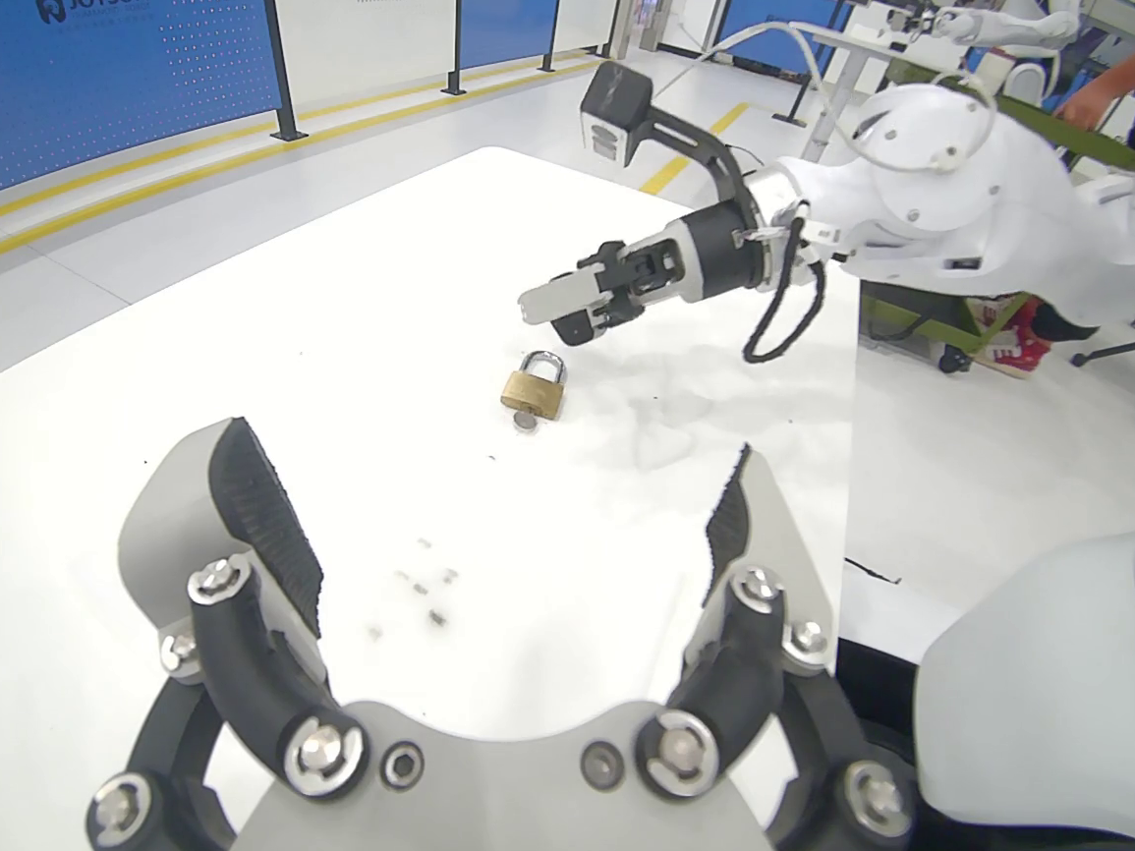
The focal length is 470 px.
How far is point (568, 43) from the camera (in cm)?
396.0
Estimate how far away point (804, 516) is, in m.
0.334
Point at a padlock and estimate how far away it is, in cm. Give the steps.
Pixel: (534, 386)
Opposite edges: (512, 372), (563, 394)
Size in pixels = √((563 - 512)² + (394 - 372)²) = 56 px
Actual size ≈ 4.2 cm
Distance = focal length × actual size / size in pixels = 470 × 4.2 / 56 = 35.2 cm
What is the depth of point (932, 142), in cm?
23.1
